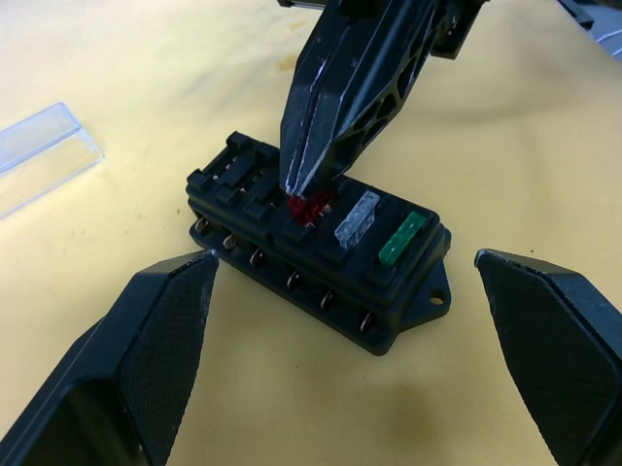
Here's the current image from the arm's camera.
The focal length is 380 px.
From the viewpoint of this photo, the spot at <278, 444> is 11 centimeters away.
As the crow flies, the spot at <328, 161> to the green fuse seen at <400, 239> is 3 centimeters.
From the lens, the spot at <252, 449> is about 11 centimeters away.
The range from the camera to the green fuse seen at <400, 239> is 11 centimeters.
